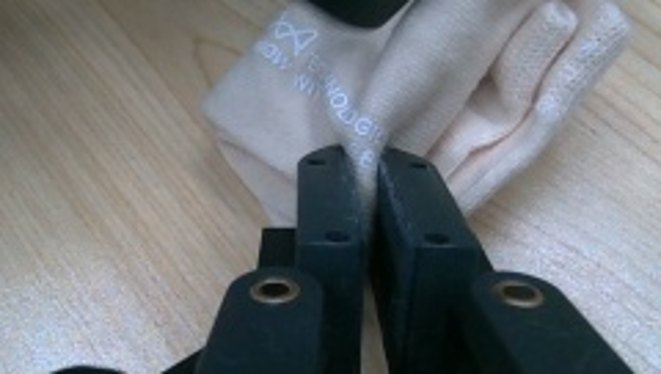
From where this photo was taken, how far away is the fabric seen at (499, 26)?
about 89 mm
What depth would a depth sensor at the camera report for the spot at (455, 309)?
about 70 mm
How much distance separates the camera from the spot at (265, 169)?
about 104 mm
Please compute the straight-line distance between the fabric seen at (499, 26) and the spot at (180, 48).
about 80 mm
